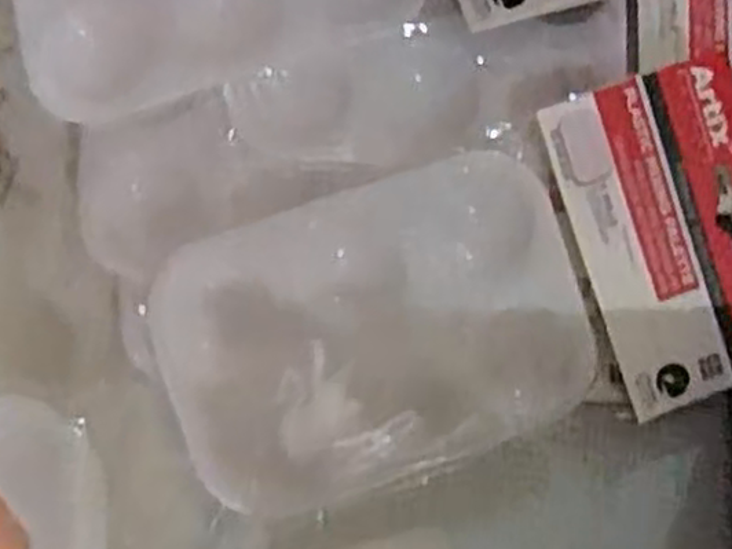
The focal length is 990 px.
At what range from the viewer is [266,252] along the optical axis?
11.79 inches

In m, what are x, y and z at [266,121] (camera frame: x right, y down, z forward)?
(-0.030, -0.046, 0.301)

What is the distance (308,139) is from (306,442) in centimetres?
9.1

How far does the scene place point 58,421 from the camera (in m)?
0.299

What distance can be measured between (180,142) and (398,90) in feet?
0.229

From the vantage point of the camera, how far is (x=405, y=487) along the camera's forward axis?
0.302 m

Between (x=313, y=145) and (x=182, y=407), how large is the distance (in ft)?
0.288

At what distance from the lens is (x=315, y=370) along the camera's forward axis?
302 millimetres

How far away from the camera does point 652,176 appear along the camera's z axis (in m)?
0.296

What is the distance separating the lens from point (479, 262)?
295 millimetres

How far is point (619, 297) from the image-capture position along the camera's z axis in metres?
0.299

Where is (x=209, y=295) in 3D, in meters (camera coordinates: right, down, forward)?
(-0.046, 0.006, 0.302)

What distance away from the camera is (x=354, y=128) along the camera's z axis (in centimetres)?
29.9

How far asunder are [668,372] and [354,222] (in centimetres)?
10.6

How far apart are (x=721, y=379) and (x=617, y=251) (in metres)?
0.051

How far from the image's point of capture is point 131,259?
0.308 metres

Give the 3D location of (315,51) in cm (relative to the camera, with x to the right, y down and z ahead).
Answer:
(-1.5, -6.6, 29.6)

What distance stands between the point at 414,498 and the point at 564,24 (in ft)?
0.507
